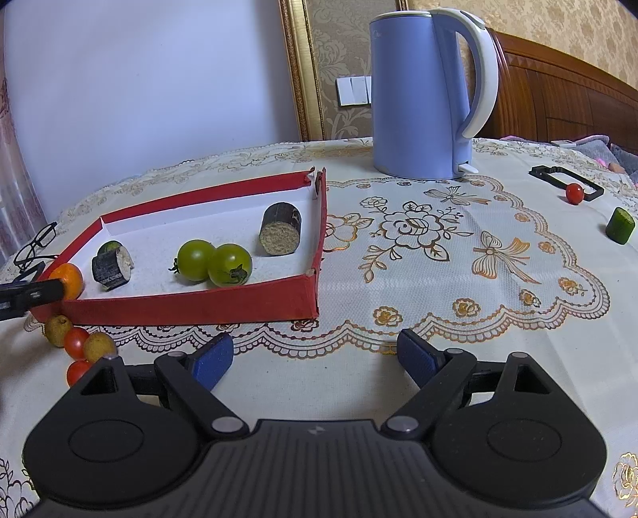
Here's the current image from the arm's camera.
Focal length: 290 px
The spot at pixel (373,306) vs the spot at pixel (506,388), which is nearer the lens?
The spot at pixel (506,388).
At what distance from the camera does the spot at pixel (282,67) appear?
79.1 cm.
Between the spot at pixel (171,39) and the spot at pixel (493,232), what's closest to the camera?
The spot at pixel (493,232).
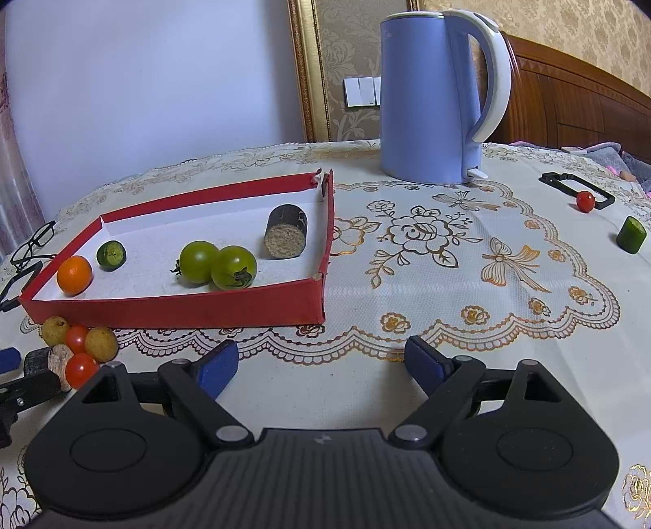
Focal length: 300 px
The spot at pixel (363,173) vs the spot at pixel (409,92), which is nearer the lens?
The spot at pixel (409,92).
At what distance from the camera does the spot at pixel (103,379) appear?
7.1 cm.
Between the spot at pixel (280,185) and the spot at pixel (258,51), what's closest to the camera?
The spot at pixel (280,185).
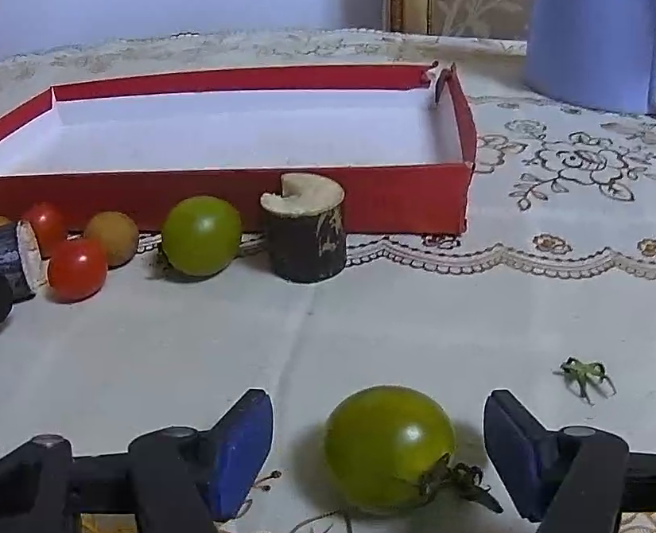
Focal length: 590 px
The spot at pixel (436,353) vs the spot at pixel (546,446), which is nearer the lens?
The spot at pixel (546,446).
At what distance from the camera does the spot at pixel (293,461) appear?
16.5 cm.
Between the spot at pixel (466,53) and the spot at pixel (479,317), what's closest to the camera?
The spot at pixel (479,317).
